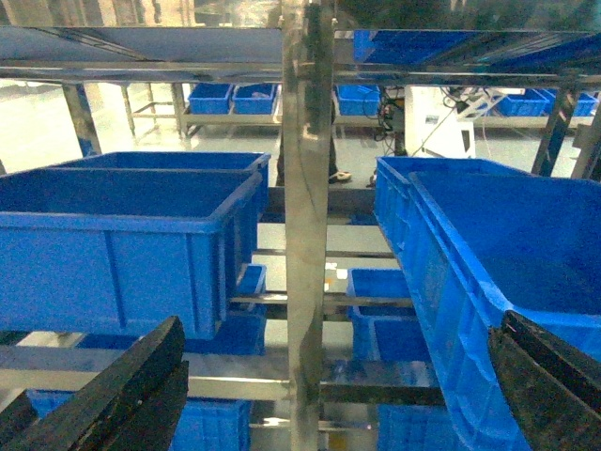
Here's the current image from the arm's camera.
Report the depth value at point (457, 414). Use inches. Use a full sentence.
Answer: Point (457, 414) sits 14.8 inches from the camera.
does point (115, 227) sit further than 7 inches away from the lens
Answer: Yes.
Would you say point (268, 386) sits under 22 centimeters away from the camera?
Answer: No.
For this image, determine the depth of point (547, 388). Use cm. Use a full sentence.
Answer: Point (547, 388) has a depth from the camera of 8.2 centimeters.
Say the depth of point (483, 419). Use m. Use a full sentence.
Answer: Seen from the camera, point (483, 419) lies at a depth of 0.340 meters.
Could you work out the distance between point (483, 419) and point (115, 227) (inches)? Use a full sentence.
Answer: The vector from point (483, 419) to point (115, 227) has a length of 17.1 inches.
